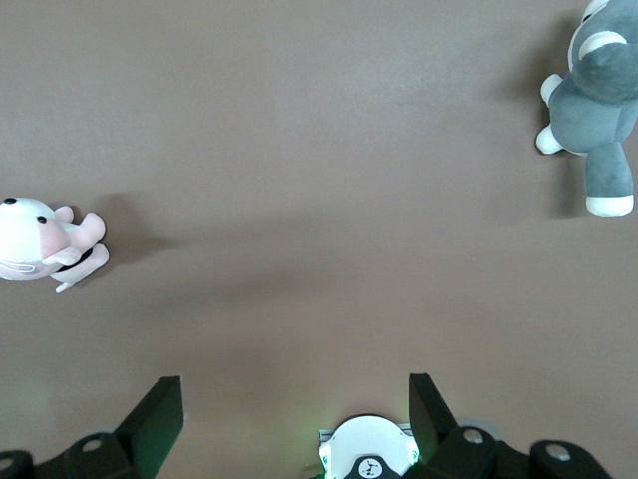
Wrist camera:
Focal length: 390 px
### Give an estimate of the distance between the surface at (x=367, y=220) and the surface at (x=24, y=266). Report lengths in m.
0.488

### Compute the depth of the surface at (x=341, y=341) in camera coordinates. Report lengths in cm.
68.2

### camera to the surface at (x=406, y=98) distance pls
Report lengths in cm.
57.7

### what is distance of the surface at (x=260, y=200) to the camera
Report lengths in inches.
24.7

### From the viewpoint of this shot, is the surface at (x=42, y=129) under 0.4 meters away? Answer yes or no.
no

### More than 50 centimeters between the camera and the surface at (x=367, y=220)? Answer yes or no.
yes

